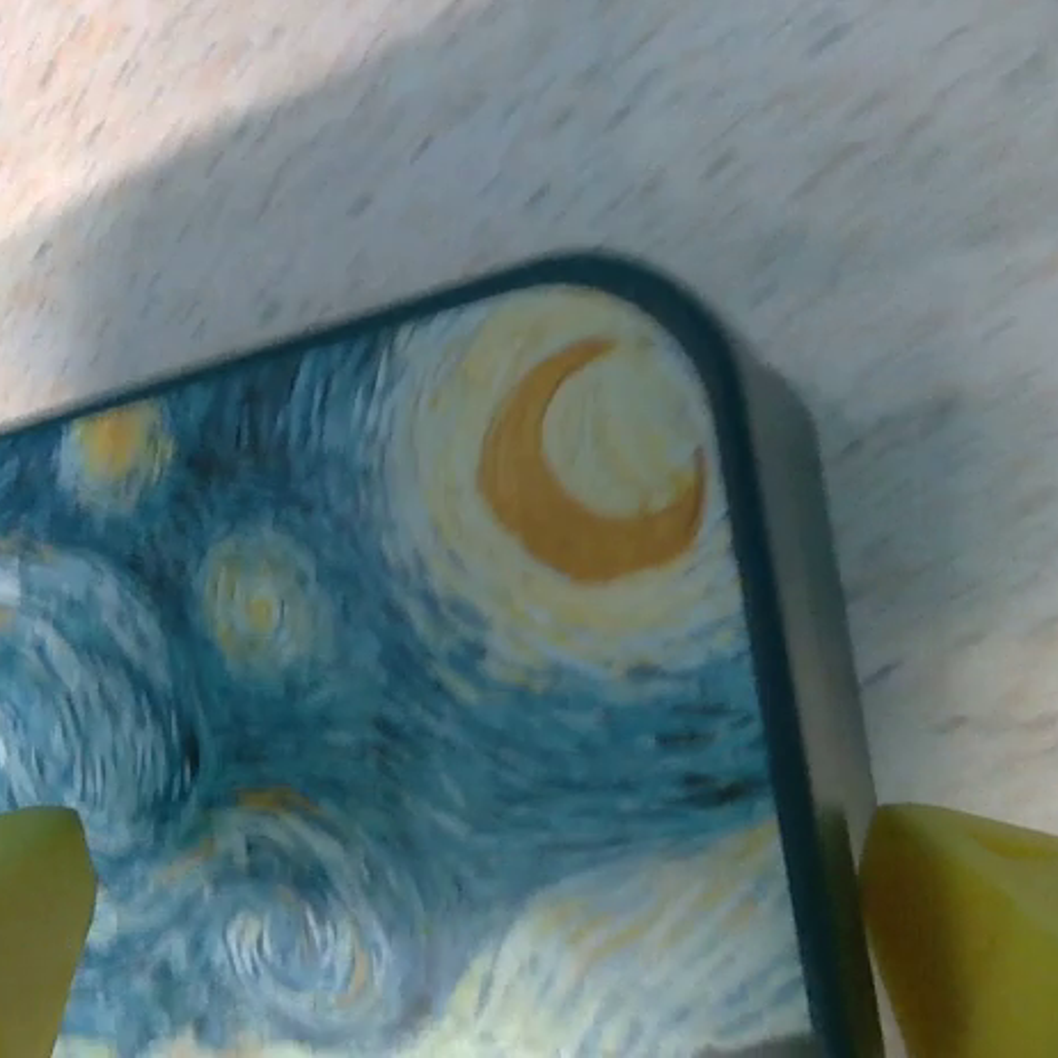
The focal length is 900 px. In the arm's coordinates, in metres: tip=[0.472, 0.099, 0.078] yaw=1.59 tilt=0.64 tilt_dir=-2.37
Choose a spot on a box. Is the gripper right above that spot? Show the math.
Box: at (411, 715)
Spot straight below the gripper: (472, 850)
Gap right in the picture: about -0.004 m
Gap up in the picture: about 0.015 m
Picture right, in the arm's axes = (cos(yaw), sin(yaw)) = (cos(1.59), sin(1.59)) = (-0.019, 1.000)
Picture up, in the arm's axes = (-sin(yaw), cos(yaw)) = (-1.000, -0.019)
Move = gap right * picture right + gap up * picture up = -0.004 * (-0.019, 1.000) + 0.015 * (-1.000, -0.019) = (-0.015, -0.004) m
New position = tip + move = (0.472, 0.099) + (-0.015, -0.004) = (0.457, 0.095) m
Length of the move = sqrt((-0.015)^2 + (-0.004)^2) = 0.016 m
Lined up (within 0.02 m)? 0.016 < 0.02, so yes
